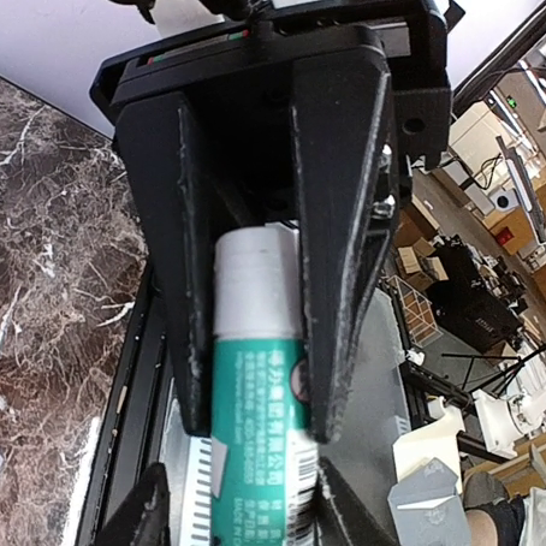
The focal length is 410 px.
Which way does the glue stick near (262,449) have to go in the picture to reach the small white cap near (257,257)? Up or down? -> Up
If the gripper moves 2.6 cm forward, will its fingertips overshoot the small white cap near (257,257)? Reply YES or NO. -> YES
